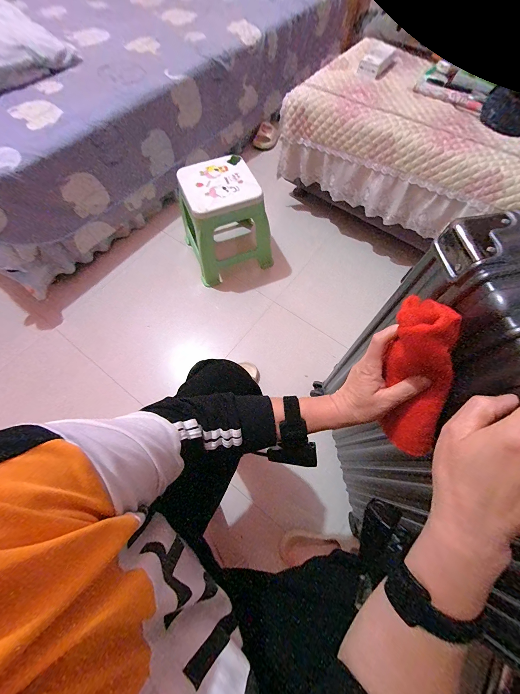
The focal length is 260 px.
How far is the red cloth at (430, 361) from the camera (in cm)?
30.5
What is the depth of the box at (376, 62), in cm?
92.0
